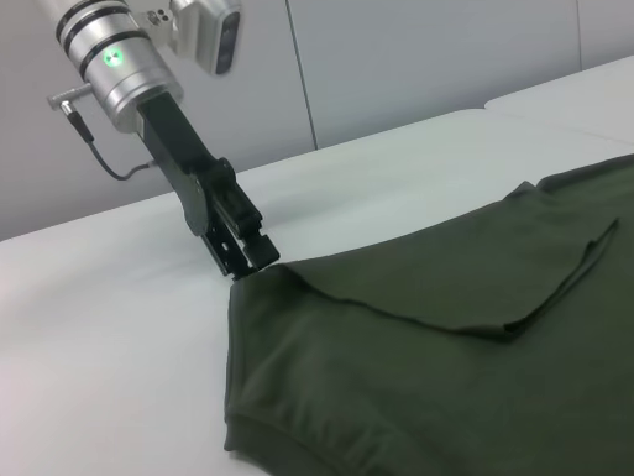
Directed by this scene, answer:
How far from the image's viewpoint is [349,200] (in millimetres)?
710

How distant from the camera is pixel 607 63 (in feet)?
3.328

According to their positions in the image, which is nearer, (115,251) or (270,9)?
(115,251)

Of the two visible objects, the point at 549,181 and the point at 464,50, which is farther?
the point at 464,50

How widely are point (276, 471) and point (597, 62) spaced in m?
0.865

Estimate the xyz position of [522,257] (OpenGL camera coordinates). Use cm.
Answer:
(14.3, -1.4, -51.9)

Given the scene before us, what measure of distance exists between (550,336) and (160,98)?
33.2cm

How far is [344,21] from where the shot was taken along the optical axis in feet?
2.973

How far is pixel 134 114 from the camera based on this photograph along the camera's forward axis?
0.568 metres

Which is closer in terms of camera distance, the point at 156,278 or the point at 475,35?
the point at 156,278

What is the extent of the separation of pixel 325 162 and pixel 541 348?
46.5 cm

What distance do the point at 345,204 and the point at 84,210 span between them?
1.121 ft

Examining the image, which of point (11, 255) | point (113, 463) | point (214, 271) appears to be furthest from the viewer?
point (11, 255)

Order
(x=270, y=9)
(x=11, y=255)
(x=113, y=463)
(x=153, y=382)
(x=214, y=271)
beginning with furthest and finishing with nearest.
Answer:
(x=270, y=9) > (x=11, y=255) > (x=214, y=271) > (x=153, y=382) > (x=113, y=463)

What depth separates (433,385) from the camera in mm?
403

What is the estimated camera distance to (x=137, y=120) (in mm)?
572

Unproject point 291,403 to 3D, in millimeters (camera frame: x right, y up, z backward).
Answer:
(-14, -90, -409)

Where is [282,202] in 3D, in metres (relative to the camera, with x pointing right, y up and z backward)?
(-0.035, 0.036, -0.747)

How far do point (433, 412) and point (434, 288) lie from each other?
0.134 metres

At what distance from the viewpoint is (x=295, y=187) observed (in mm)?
781

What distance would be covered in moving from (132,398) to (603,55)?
2.783ft

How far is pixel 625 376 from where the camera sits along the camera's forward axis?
37.6 cm

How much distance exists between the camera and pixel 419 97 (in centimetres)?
97.0
